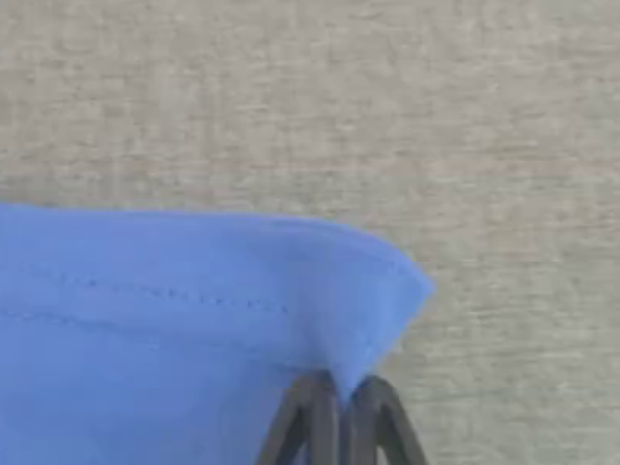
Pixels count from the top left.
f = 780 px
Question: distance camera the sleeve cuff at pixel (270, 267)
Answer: About 12cm.

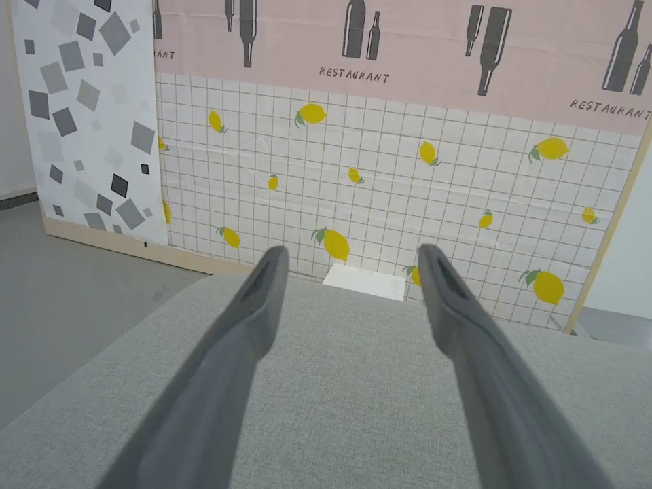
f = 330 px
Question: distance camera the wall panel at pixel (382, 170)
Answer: About 89cm.

